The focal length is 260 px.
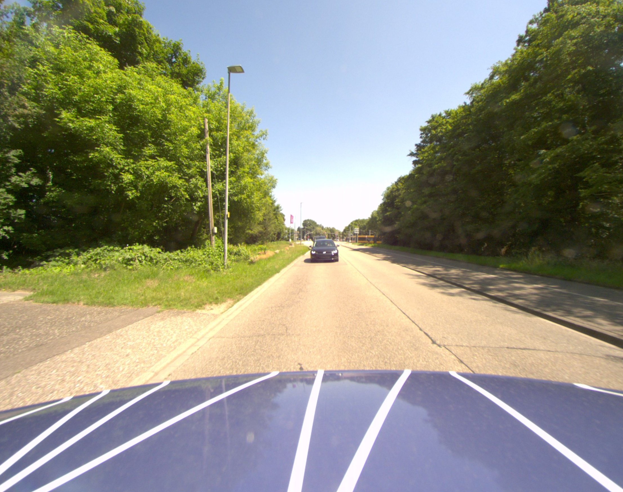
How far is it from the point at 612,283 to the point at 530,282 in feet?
7.13

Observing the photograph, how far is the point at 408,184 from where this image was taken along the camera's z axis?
3036 cm

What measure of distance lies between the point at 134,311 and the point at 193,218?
26.1ft

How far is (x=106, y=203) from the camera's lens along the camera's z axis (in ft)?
34.7

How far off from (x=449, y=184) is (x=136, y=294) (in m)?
30.3

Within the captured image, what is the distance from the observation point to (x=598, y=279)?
337 inches

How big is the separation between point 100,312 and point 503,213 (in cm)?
2002

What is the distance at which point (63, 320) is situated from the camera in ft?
16.5

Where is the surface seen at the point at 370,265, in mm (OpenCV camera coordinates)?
(3710, 1235, 15927)

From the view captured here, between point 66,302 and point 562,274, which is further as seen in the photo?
point 562,274

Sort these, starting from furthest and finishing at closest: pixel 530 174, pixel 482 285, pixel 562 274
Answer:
1. pixel 530 174
2. pixel 562 274
3. pixel 482 285

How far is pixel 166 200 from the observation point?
12.6m

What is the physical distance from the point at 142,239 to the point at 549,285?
56.0 ft

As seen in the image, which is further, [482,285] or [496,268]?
[496,268]

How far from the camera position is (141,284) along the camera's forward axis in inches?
282

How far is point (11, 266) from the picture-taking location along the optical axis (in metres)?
10.3

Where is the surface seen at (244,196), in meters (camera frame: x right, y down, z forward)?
(-3.58, -2.68, 13.96)

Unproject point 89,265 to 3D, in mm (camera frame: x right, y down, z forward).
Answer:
(-6366, 566, 7655)

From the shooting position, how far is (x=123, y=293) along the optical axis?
6528 millimetres

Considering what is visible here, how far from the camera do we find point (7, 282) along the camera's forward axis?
7.50 meters

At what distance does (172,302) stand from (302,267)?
8657mm

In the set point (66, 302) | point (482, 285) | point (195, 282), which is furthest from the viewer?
point (482, 285)

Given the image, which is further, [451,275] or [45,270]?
[451,275]
